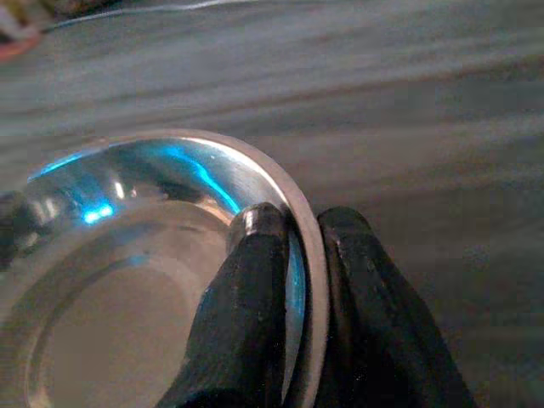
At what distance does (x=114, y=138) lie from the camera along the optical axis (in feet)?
0.473

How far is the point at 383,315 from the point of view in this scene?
0.059 m

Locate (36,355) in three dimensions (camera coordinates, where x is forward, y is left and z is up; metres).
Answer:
(0.123, 0.083, -0.057)

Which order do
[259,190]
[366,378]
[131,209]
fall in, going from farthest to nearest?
[131,209] → [259,190] → [366,378]

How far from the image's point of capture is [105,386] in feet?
0.367

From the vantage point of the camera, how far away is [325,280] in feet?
0.248

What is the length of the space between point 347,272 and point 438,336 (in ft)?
0.062

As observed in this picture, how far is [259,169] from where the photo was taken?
113mm

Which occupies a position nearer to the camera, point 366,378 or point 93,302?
point 366,378

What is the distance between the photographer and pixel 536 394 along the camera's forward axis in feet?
0.247

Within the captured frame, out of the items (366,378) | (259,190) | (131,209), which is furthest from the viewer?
(131,209)

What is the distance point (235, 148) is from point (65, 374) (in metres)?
0.097

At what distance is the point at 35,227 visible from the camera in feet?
0.478

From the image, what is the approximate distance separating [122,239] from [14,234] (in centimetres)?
4.2

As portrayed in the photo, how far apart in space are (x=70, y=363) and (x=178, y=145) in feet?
0.283

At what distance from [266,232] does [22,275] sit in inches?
4.68

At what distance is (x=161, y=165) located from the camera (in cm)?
14.3

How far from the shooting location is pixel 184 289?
0.130 meters

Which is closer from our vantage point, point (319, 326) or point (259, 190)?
point (319, 326)

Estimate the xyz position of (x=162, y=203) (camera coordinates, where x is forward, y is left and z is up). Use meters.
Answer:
(0.152, 0.047, -0.003)

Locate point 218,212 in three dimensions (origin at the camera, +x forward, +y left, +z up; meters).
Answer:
(0.144, 0.021, -0.006)
